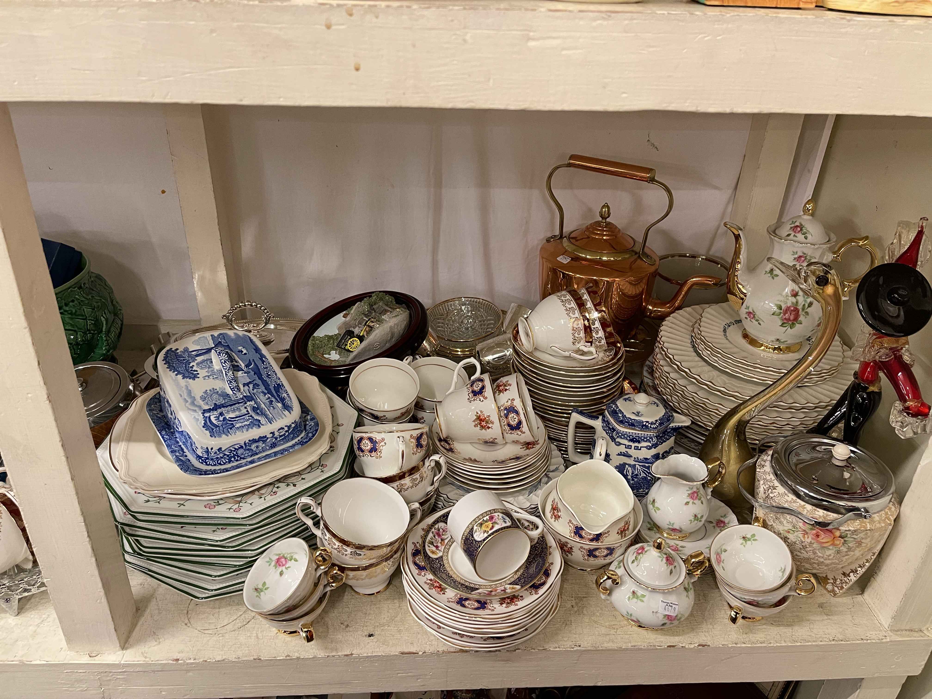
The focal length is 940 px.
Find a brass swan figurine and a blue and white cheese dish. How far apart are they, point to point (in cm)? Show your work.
Brass swan figurine: pixel (738, 418), depth ≈ 99.2 cm
Blue and white cheese dish: pixel (226, 405), depth ≈ 95.3 cm
Difference in the image plane ≈ 53.0 cm
Depth difference = 99.2 - 95.3 = 3.9 cm
Distance = √(difference in the image plane² + depth difference²) = √(53.0² + 3.9²) = 53.1 cm
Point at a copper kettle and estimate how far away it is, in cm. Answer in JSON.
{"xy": [609, 257], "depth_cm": 114.1}
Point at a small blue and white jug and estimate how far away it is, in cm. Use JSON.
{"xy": [631, 436], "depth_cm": 100.3}
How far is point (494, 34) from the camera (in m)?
0.689
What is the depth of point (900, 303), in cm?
86.9
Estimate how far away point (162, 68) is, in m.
0.684
